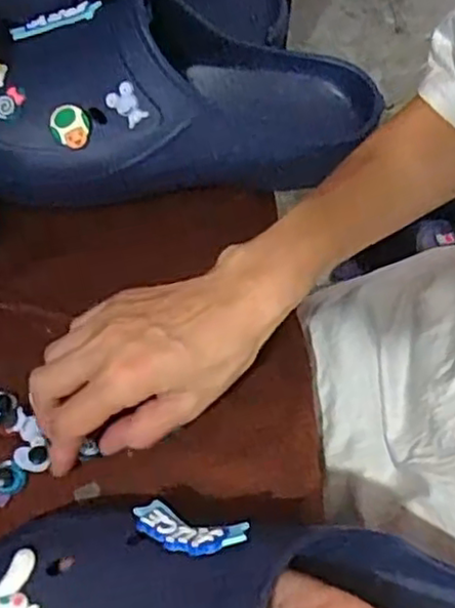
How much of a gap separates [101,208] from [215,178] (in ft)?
0.264

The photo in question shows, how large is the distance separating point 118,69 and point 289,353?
0.686 ft

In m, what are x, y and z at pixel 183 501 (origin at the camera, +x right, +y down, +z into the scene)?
(-0.025, 0.111, 0.402)

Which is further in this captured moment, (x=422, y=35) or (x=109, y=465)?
(x=422, y=35)

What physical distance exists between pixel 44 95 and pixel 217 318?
195 mm

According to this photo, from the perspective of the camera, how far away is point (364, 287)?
545 millimetres

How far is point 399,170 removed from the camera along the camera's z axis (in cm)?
40.4

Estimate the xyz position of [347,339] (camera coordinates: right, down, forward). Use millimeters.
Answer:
(90, 26, 519)

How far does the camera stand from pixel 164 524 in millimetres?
340

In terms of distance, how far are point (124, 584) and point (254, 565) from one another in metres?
0.061

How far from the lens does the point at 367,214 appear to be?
1.301ft

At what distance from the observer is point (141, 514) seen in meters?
0.348

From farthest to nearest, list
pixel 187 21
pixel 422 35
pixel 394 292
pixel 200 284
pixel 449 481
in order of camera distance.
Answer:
pixel 422 35 > pixel 394 292 > pixel 187 21 > pixel 449 481 > pixel 200 284

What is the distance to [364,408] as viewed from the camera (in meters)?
0.495

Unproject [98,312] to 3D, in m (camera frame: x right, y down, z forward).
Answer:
(-0.070, 0.004, 0.377)

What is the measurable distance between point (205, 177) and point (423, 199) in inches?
5.67

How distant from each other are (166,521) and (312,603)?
0.076 metres

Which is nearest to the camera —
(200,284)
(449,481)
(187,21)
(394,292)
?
(200,284)

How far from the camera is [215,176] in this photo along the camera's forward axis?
0.463 metres

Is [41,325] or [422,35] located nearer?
[41,325]

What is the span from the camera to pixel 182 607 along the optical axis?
12.08 inches

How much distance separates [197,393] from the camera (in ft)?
1.215
